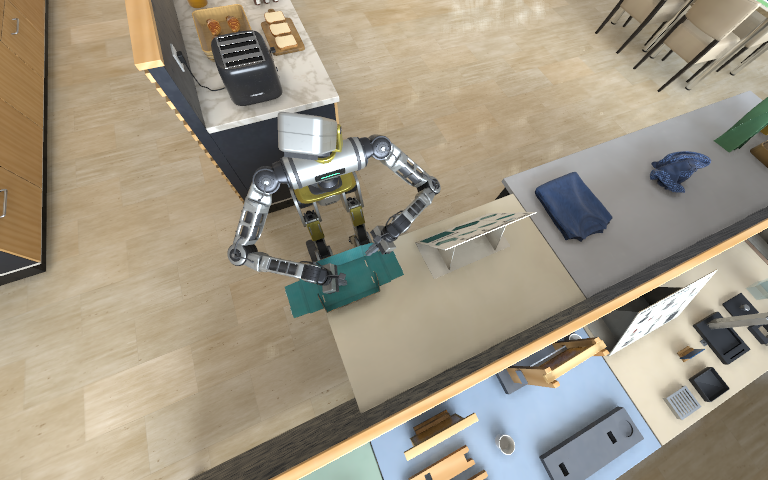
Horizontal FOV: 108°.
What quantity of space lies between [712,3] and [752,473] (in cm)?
376.5

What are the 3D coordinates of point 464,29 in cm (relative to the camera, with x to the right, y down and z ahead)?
(95.8, -250.5, 334.9)

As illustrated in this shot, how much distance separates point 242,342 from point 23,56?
3.017 metres

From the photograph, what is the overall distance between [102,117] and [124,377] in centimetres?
224.2

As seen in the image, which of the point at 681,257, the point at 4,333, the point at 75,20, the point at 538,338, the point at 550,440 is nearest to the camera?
the point at 538,338

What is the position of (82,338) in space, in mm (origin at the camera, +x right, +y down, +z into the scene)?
(-1906, 623, 1779)

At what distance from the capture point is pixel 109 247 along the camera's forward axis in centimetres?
202.0

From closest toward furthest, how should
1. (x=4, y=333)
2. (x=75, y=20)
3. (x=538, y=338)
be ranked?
(x=538, y=338), (x=4, y=333), (x=75, y=20)

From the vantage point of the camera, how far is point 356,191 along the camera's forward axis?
4.950 feet

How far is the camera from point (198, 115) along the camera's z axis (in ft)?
4.412

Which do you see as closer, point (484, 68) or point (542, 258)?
point (542, 258)

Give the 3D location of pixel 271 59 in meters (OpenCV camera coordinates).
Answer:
(-0.541, -0.867, 1.352)

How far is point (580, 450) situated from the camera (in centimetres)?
101.3

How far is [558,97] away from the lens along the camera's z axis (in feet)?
9.803

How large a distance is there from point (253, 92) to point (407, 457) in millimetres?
1677

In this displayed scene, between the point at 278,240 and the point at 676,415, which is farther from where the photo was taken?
the point at 278,240

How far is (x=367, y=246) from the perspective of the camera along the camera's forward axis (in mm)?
1257

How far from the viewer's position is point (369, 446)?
0.999 metres

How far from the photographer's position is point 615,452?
101.8cm

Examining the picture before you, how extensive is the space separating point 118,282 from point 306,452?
1.963 meters

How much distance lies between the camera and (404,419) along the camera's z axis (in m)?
0.764

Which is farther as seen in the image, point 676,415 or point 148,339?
point 148,339

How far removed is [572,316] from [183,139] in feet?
9.939
